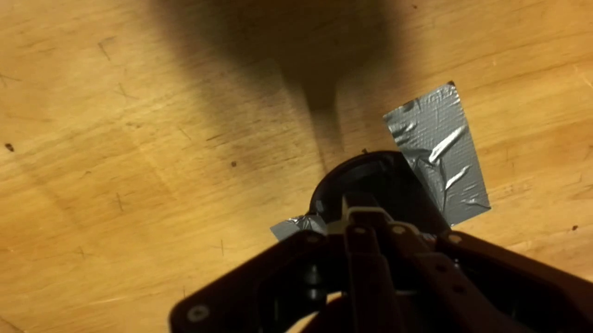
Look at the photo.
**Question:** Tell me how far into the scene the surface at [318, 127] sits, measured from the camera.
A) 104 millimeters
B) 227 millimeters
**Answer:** B

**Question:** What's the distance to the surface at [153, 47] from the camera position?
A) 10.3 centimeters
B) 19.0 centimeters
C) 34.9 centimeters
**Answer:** B

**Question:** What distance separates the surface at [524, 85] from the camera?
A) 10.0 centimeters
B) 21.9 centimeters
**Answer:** B

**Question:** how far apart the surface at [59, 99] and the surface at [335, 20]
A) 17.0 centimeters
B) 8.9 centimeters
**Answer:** A

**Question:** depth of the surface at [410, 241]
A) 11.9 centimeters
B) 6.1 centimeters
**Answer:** A

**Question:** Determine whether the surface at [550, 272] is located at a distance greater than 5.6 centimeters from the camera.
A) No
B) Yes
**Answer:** B

